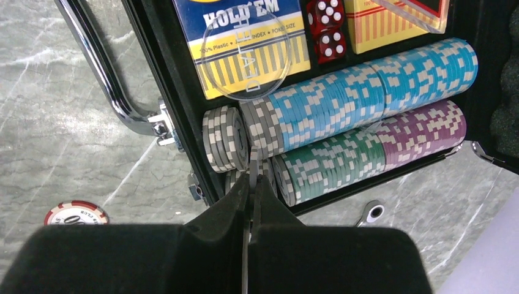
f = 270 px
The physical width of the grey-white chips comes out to 1 inch.
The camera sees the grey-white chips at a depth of 6 inches.
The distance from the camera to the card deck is 5 inches.
